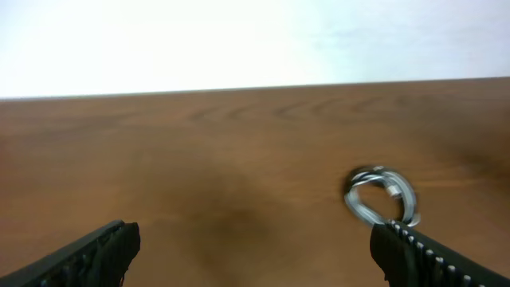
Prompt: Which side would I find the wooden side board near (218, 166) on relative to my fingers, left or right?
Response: left

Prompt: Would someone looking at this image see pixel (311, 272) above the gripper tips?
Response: no

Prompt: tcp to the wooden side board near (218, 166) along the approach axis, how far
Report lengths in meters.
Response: approx. 0.368 m

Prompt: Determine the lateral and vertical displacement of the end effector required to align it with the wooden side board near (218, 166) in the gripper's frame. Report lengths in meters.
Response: left 0.075 m, then down 0.192 m

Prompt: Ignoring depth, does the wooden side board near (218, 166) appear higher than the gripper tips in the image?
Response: yes

